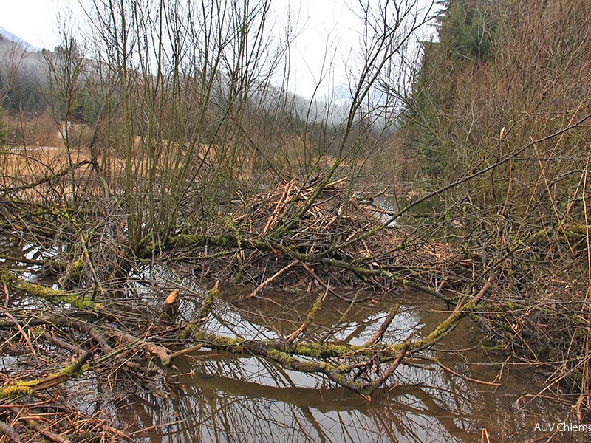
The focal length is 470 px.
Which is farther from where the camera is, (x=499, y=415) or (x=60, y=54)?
(x=60, y=54)

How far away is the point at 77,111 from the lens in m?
8.44

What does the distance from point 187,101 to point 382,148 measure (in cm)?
455

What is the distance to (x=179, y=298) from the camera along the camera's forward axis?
161 inches

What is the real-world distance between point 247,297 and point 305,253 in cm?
107

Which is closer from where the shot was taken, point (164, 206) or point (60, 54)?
point (164, 206)

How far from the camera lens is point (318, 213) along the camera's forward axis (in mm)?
7261

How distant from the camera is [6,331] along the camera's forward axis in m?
3.41

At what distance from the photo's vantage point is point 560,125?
620 centimetres

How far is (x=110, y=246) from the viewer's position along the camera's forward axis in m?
5.19

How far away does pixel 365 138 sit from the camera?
7421mm

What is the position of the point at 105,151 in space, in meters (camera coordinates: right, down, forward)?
(-3.12, -1.14, 7.65)

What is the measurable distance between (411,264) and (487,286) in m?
2.14

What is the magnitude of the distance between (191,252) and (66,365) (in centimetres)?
358

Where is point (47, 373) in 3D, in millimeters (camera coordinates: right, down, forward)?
(-1607, 984, 3024)

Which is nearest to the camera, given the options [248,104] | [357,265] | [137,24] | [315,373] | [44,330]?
[44,330]

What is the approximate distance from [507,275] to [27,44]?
366 inches

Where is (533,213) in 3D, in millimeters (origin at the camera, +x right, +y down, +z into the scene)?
(2725, -89, 5443)

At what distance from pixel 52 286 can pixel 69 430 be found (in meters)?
3.28

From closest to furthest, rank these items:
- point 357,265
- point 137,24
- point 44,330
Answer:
point 44,330 → point 137,24 → point 357,265

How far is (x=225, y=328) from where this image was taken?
527 cm

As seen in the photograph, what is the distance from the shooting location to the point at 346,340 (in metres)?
5.20
